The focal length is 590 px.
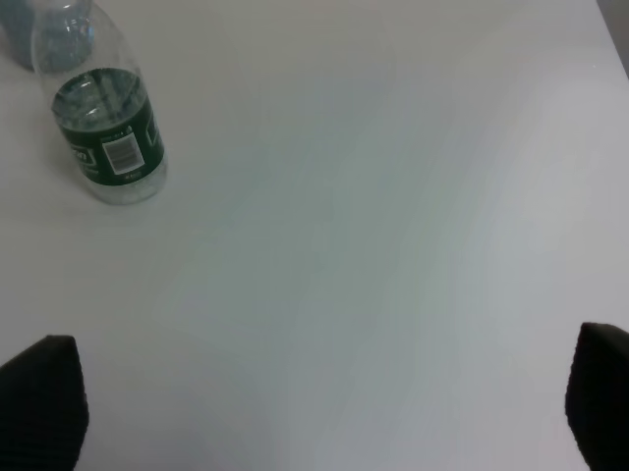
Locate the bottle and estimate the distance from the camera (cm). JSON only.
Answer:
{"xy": [103, 129], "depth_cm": 34.4}

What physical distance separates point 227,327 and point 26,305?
0.123 metres

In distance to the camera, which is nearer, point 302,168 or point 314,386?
point 314,386

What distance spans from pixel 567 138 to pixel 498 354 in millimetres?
193

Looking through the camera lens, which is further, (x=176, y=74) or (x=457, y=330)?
(x=176, y=74)

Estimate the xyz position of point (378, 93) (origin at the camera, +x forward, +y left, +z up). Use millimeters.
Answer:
(474, -53, 116)

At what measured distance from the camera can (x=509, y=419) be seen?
1.054 feet

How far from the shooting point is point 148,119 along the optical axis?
367mm

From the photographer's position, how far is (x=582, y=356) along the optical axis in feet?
0.387

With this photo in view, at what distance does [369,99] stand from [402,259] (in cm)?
15.3

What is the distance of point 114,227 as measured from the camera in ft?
1.295

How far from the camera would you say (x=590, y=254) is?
1.262 ft

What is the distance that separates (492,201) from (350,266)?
0.373 ft

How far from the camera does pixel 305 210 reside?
404 millimetres

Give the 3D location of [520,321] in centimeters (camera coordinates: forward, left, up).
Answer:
(35.6, -12.4, -4.9)

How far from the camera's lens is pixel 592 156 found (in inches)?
17.14

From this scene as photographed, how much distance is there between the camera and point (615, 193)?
41.5 cm
